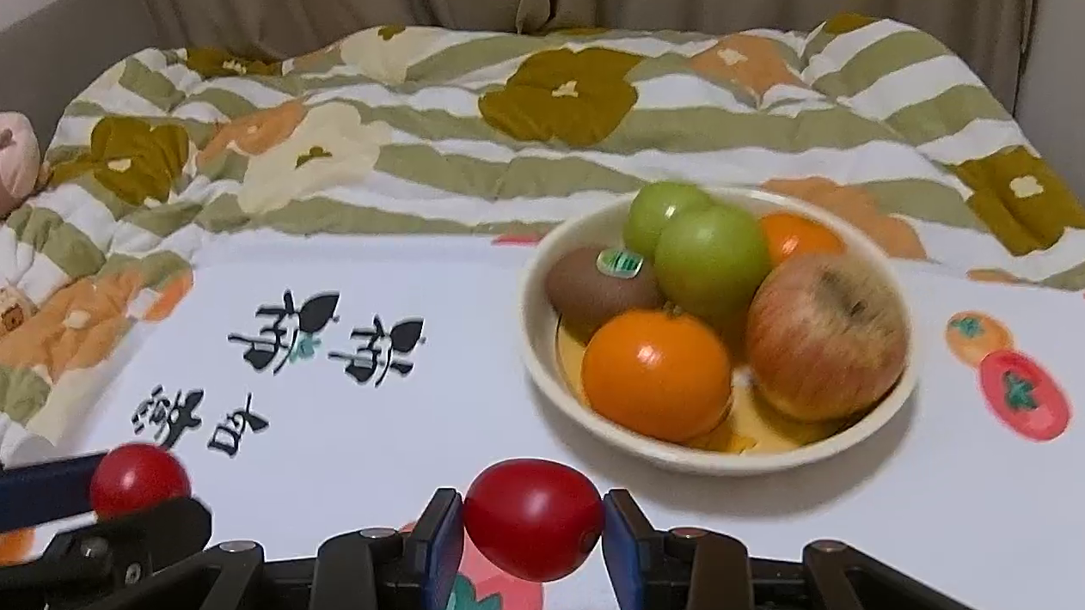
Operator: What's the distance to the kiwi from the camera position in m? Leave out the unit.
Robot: 0.297
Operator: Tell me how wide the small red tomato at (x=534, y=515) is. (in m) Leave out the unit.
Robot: 0.030
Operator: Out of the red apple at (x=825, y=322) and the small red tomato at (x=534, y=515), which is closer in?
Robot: small red tomato
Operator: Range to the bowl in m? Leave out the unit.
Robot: 0.306
